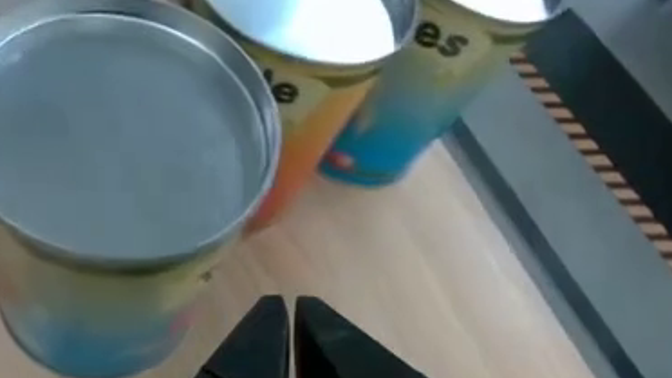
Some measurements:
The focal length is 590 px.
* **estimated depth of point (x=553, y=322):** 0.260 metres.
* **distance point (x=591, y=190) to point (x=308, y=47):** 1.840 metres.
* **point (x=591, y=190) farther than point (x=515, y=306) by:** 1.578 metres.
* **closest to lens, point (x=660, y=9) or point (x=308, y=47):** Point (x=308, y=47).
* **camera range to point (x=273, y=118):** 0.134 metres.
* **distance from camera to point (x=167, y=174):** 0.114 metres.
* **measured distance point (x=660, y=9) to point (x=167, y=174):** 2.846 metres.
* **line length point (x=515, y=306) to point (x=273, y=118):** 0.165 metres.
